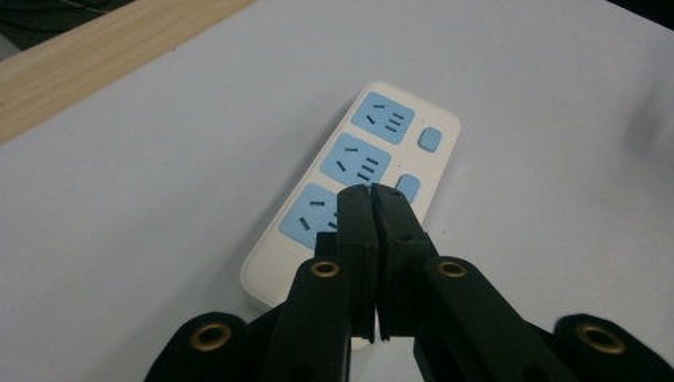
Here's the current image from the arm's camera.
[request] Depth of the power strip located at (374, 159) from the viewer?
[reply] 204mm.
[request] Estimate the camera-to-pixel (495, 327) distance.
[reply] Looks like 56mm.
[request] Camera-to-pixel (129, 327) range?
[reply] 171mm, roughly.
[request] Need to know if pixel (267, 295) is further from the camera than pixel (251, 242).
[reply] No
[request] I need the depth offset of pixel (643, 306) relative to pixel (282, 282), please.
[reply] It's 52mm farther away.
